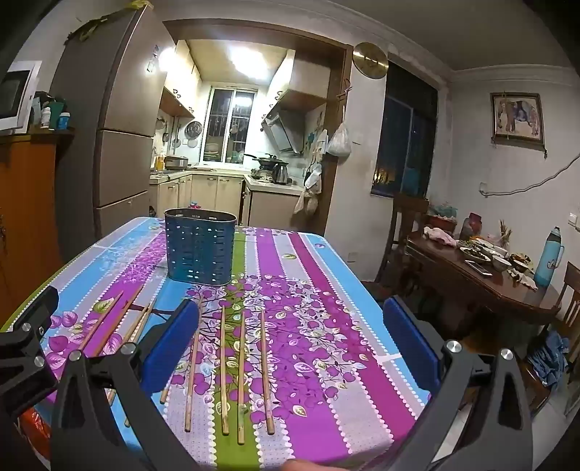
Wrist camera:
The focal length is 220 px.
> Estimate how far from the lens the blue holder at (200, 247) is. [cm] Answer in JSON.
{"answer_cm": 40.7}
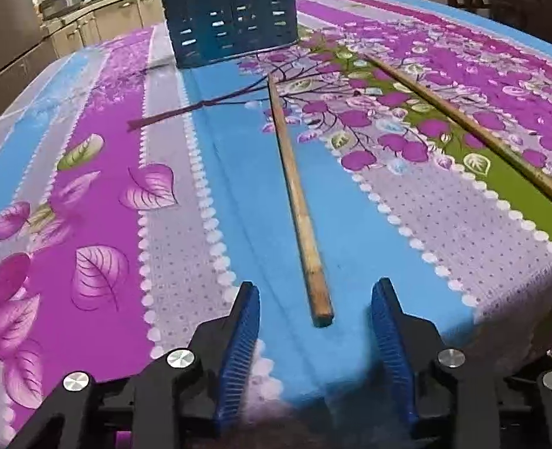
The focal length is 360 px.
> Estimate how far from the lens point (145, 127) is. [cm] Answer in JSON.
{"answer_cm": 27.2}
